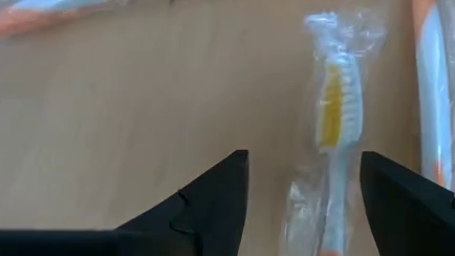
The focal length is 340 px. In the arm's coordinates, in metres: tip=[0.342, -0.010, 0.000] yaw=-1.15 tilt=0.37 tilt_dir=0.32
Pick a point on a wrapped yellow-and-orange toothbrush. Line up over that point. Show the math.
Wrapped yellow-and-orange toothbrush: at (330, 124)
Where the gripper would land: (301, 162)
Offset right in the picture ≈ 0.010 m
Offset up in the picture ≈ 0.013 m
Picture right, in the arm's axes = (cos(yaw), sin(yaw)) = (cos(-1.15), sin(-1.15)) = (0.408, -0.913)
Picture up, in the arm's axes = (-sin(yaw), cos(yaw)) = (0.913, 0.408)
Move = offset right × picture right + offset up × picture up = 0.010 × (0.408, -0.913) + 0.013 × (0.913, 0.408) = (0.016, -0.004) m
Target = tip + move = (0.342, -0.010) + (0.016, -0.004) = (0.358, -0.014) m
Length of the move = √(0.016² + (-0.004)²) = 0.016 m
Lined up to begin with (within 0.02 m)? 0.016 < 0.02, so yes
